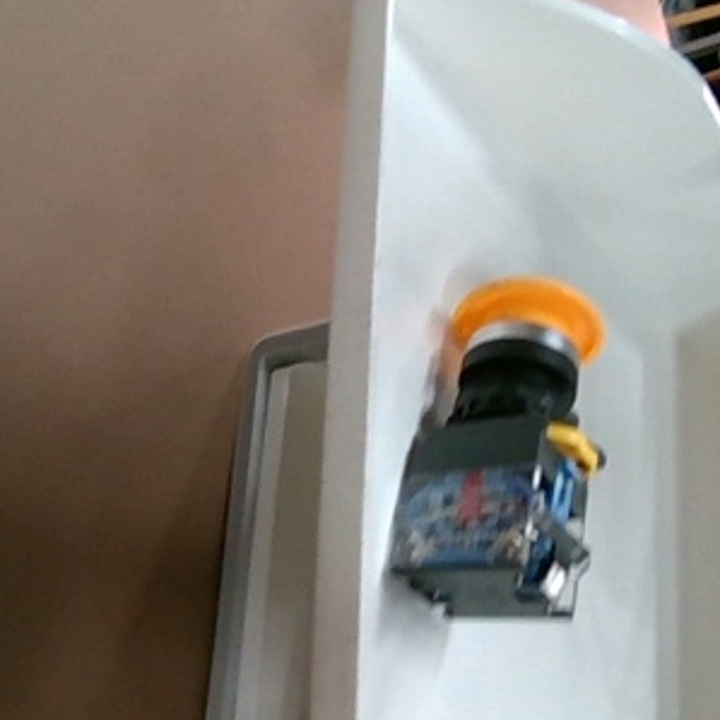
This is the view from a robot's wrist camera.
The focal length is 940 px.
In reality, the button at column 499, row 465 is 1.7 inches wide.
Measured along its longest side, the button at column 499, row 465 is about 3.4 inches.
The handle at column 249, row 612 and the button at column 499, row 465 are 11.0 inches apart.
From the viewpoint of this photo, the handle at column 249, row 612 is 18.6 inches away.
